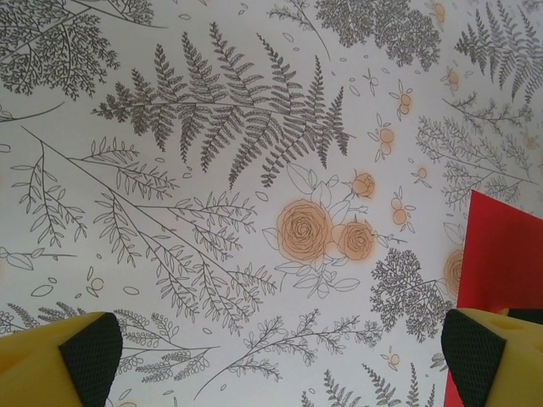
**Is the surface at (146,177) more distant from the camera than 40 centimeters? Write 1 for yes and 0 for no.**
0

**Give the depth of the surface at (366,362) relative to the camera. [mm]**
I'd say 225 millimeters.

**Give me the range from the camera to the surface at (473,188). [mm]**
Approximately 280 millimeters.

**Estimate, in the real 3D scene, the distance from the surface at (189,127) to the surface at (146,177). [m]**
It's about 0.038 meters.

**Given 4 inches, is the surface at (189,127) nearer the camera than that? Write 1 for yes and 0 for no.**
0

